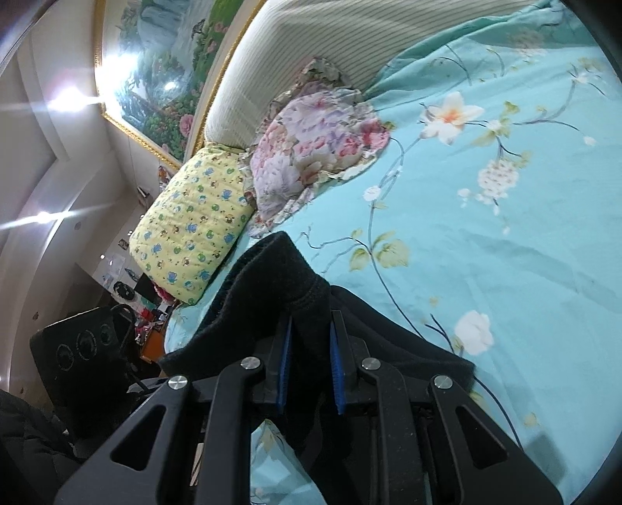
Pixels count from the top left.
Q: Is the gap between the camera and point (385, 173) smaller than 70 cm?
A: yep
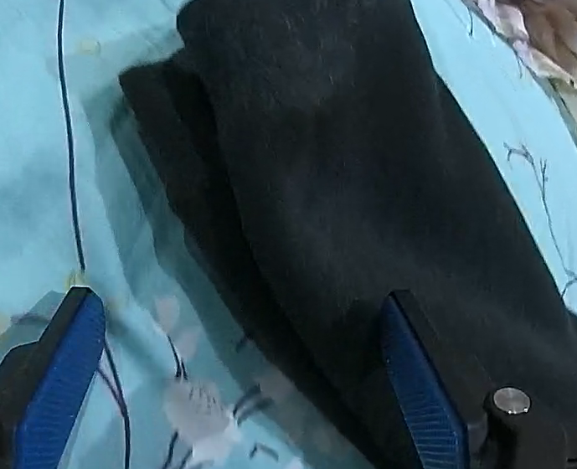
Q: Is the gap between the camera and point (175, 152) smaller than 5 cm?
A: nope
